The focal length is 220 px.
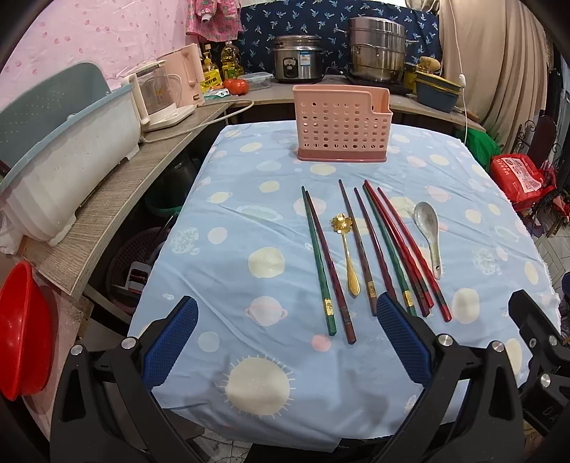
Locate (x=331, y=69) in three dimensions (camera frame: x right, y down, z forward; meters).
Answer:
(0.277, -0.979, 1.041)

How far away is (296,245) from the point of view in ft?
0.923

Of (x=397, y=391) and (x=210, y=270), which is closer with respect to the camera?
(x=397, y=391)

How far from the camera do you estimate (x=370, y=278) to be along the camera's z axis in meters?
0.234

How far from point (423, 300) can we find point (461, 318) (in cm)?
6.2

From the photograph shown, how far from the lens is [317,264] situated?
257 millimetres

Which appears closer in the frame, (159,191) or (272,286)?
(272,286)

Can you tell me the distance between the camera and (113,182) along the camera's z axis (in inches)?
13.73

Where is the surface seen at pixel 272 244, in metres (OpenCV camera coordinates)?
(-0.016, 0.018, 0.286)

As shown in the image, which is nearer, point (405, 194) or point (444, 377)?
point (444, 377)

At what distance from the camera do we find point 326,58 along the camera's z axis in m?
0.985

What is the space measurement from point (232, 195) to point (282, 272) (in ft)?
0.591

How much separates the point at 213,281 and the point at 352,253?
0.575 ft

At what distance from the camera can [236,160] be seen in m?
0.453

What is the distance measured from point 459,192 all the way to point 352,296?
1.049 feet

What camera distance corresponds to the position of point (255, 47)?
95.9 centimetres

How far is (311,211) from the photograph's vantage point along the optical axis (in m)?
0.320

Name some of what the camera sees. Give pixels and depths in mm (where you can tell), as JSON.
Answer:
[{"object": "white ceramic spoon", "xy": [429, 232], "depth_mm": 269}, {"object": "kettle", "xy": [157, 96], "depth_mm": 481}, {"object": "pink perforated utensil holder", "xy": [342, 125], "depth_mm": 358}, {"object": "blue spotted tablecloth", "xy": [249, 221], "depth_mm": 320}, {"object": "red basin", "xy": [21, 331]}, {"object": "gold spoon", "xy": [347, 253], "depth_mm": 266}]
